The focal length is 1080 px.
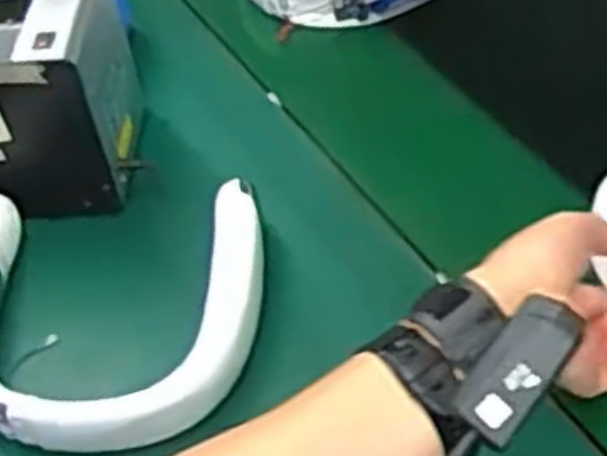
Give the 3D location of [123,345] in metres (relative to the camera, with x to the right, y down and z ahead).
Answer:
(-0.124, 0.082, 0.756)

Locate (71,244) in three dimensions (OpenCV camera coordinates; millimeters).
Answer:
(-175, 13, 826)

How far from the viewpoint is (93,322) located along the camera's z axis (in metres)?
0.771

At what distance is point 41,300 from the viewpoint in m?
0.785

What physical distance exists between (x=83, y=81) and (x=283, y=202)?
0.173 metres

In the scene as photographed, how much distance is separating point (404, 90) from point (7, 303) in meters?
0.440

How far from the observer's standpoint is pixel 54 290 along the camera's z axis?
0.793 metres

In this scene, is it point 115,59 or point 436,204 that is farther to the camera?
point 436,204

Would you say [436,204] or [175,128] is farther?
[436,204]

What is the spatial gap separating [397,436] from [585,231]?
197mm

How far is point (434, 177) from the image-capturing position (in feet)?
3.337

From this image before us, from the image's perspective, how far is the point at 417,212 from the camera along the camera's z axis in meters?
1.020

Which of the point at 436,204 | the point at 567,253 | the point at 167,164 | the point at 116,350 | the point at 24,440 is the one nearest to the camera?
the point at 567,253

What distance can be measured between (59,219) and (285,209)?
0.565 ft

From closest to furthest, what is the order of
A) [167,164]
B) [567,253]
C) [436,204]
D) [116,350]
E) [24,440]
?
[567,253] → [24,440] → [116,350] → [167,164] → [436,204]

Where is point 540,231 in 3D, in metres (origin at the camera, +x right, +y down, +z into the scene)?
(0.129, 0.002, 0.578)

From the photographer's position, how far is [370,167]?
1.034 metres

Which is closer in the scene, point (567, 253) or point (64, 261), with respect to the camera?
point (567, 253)

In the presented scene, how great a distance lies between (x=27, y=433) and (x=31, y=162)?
0.222m

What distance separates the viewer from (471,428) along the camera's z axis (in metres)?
0.482

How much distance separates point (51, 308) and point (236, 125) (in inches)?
8.72

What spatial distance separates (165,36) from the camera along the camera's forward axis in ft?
3.227

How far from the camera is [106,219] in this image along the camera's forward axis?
84.1 centimetres
